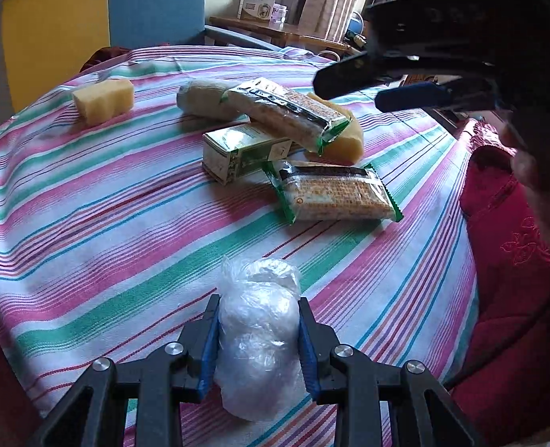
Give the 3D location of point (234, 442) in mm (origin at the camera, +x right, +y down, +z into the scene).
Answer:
(-17, 101, 78)

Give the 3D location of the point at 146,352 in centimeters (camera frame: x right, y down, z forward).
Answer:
(-6.2, 6.2, 9.5)

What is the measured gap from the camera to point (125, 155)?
7.01 inches

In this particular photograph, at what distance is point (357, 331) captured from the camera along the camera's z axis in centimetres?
13.0

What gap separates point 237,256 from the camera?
0.476ft

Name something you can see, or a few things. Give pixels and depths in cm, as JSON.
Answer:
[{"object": "striped tablecloth", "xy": [99, 218], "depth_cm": 13.5}]

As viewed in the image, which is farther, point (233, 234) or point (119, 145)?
point (119, 145)

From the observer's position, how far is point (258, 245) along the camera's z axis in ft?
0.505

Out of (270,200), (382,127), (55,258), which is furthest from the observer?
(382,127)

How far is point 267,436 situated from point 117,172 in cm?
20.5

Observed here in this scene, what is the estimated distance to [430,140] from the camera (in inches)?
15.85

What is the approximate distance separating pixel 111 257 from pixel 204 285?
0.060 m

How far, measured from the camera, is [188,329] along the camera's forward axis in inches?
3.34

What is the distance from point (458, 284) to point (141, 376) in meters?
0.245

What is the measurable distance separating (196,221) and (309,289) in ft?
0.273

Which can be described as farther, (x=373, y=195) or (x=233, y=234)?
(x=373, y=195)

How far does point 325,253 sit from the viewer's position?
0.162 meters

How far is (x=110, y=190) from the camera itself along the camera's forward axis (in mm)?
152
